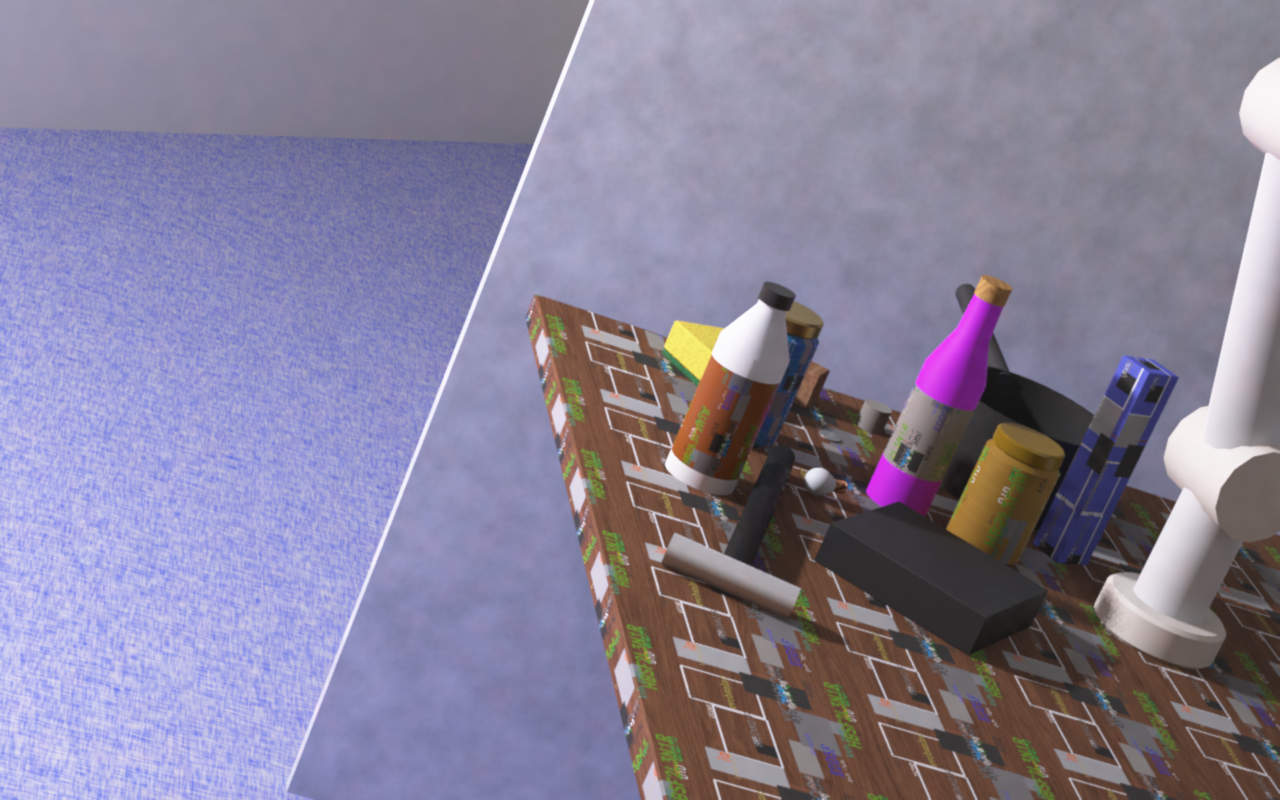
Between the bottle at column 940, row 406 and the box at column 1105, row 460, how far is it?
About 0.17m.
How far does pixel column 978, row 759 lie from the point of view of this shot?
About 1.98m.
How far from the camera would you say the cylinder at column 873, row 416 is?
About 2.60m.
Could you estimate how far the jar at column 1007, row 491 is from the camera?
About 2.35m.
